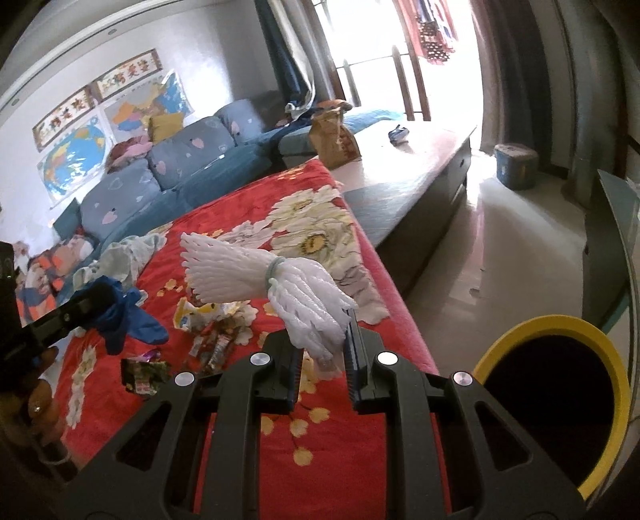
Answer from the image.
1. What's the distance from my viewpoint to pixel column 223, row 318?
~27.8 cm
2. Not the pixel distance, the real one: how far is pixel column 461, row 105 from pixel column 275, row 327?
~261.8 cm
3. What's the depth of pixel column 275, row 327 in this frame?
~26.6 cm
